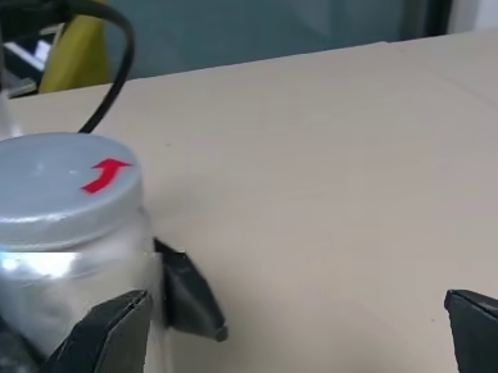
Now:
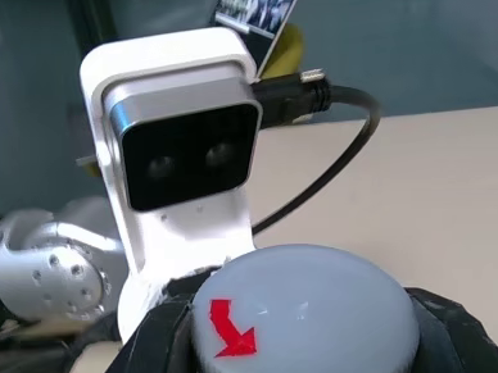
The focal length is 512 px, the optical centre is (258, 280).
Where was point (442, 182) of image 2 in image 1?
[253, 125]
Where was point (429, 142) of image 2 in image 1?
[241, 91]
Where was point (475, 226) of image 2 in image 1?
[282, 159]
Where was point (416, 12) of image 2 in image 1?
out of view
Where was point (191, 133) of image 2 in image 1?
out of view
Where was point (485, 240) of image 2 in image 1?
[291, 170]
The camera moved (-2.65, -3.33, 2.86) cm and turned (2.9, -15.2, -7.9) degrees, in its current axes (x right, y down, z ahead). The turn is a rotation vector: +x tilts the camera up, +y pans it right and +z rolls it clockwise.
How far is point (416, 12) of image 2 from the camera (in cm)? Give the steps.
In image 1: out of view, so can't triangulate
Depth by eye ≈ 102.7 cm
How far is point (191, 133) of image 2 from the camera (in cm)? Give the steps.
In image 1: out of view, so can't triangulate
Depth by eye ≈ 15.4 cm
